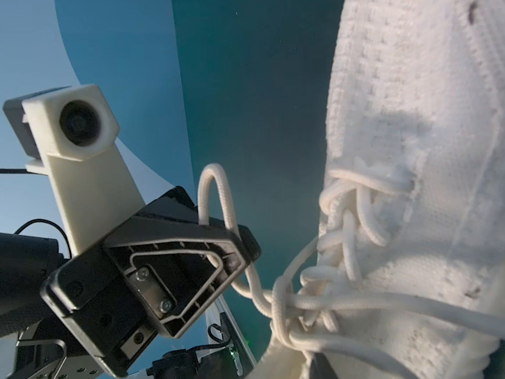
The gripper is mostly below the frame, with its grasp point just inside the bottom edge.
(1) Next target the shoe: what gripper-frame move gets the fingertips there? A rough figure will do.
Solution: right by 6 cm / up by 7 cm / forward by 2 cm
